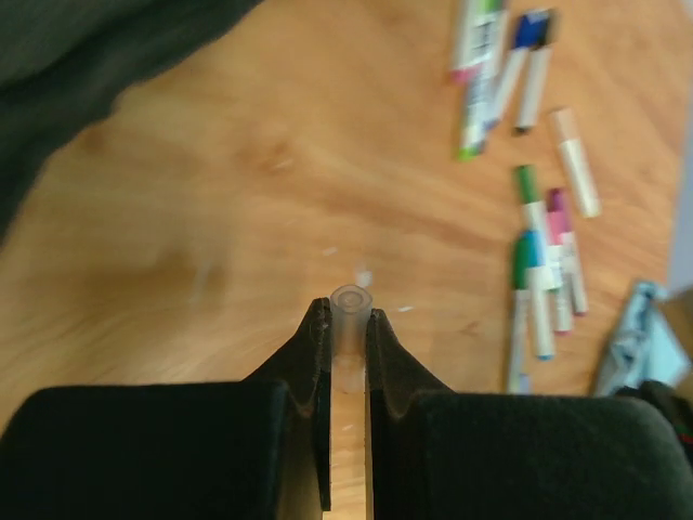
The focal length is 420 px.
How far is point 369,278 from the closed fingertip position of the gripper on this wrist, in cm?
9.8

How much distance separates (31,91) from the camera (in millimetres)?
138

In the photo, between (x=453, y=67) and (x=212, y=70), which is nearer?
(x=212, y=70)

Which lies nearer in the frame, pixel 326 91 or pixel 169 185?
pixel 169 185

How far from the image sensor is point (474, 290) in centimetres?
31.6

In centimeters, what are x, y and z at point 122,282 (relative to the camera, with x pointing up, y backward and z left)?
(-0.7, -16.3, 8.9)

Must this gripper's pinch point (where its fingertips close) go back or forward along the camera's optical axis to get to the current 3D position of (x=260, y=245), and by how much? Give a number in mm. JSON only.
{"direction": "forward", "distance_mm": 50}

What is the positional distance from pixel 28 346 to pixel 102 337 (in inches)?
0.89

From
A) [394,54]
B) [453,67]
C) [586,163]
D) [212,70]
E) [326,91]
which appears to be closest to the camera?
[212,70]

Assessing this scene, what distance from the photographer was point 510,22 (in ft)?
1.05

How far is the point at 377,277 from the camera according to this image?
0.819 ft

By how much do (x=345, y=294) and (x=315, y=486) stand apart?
0.07 metres

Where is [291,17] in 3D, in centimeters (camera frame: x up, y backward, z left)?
(11.8, -20.1, 2.9)

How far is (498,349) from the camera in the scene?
344mm

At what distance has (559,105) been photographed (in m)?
0.38

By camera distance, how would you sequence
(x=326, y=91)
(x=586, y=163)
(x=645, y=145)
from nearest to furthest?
(x=326, y=91)
(x=586, y=163)
(x=645, y=145)

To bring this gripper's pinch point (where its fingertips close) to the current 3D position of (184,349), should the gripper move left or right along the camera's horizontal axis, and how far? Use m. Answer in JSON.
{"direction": "left", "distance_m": 0.071}

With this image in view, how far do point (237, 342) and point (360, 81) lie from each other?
15.2cm

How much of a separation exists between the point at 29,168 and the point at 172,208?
0.158 ft

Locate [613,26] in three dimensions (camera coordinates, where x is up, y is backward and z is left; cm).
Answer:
(25.4, -44.7, -27.9)

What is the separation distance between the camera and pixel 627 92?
1.599 feet

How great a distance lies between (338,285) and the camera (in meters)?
0.23

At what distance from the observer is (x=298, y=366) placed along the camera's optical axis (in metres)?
0.09

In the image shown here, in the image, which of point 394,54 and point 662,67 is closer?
point 394,54

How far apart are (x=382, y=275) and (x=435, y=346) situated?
0.07m

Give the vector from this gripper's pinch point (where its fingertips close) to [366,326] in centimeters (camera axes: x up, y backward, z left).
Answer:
(0.0, 2.7, -0.5)

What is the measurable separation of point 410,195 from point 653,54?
0.50 m
